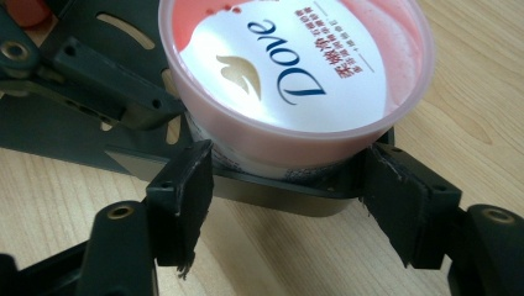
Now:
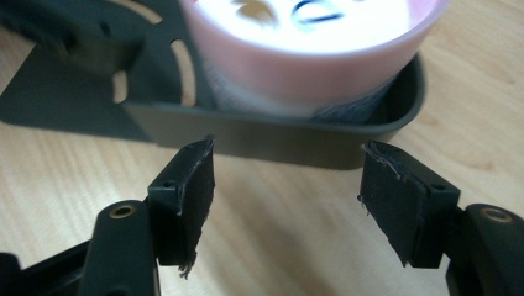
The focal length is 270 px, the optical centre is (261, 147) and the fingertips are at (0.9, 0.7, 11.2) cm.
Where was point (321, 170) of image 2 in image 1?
[296, 214]
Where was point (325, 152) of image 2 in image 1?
[299, 204]
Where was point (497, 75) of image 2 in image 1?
[476, 135]
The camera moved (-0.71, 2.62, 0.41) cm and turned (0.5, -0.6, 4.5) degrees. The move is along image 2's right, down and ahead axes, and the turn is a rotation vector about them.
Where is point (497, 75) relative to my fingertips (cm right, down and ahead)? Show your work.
In image 1: (476, 135)
Lens distortion: small
With the camera's turn undone = (476, 135) rotated by (-0.5, 0.6, -4.5) degrees = (479, 120)
Shift in y = 120 - 75 = 45 px
Pixels from centre = 120 - 147 = -27 px
Depth = (focal length · move down - pixels from centre · move ahead) / shift = (270 · 2.62 - (-27) · 0.41) / 45 = (707.4 - (-11.07)) / 45 = 718.47 / 45 = 16.0 cm
Right of the camera = (x - centre x) · depth / focal length = (497 - 261) · 16.0 / 270 = 14.0 cm
Down from the camera = (y - centre y) · depth / focal length = (75 - 147) · 16.0 / 270 = -4.3 cm
From the fingertips = (right, down, depth) - fingertips = (14.0, -4.3, 16.0) - (0.9, 0.7, 11.2) = (13.1, -5.0, 4.8) cm
If I closed now, would that point be between the fingertips? no
